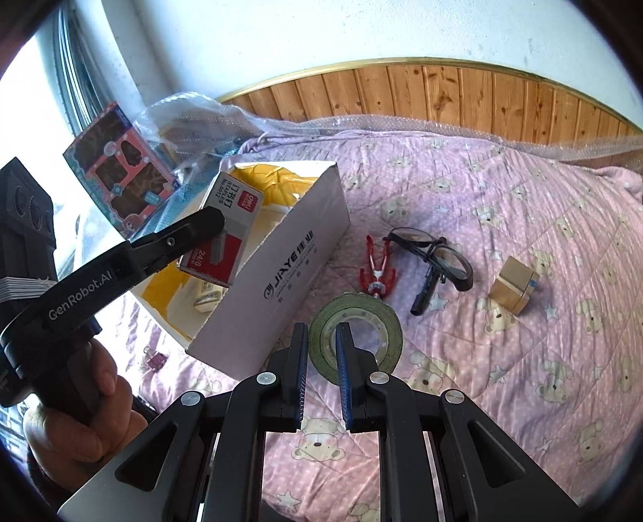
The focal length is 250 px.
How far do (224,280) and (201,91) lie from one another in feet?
3.083

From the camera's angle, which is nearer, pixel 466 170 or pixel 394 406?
pixel 394 406

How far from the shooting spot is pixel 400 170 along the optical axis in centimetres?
49.2

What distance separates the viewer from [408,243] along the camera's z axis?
325 mm

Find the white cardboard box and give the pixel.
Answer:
(281,261)

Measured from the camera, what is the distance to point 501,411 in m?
0.176

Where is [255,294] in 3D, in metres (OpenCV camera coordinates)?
(-0.067, 0.031, 0.256)

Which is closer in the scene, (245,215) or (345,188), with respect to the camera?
(245,215)

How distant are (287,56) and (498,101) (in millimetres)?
594

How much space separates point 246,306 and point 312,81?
0.660 m

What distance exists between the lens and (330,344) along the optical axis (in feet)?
0.412

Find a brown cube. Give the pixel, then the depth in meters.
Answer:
(514,290), 0.222 meters

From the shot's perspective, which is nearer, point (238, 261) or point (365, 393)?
point (365, 393)

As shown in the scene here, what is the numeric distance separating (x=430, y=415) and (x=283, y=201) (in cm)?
44.7

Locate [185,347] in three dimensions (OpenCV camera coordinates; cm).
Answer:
(-12.1, 7.4, 19.3)

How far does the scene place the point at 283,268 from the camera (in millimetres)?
289

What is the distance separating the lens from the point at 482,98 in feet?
1.362

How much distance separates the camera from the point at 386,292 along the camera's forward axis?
316mm

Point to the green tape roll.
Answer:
(356, 339)

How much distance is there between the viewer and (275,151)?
70.7 centimetres
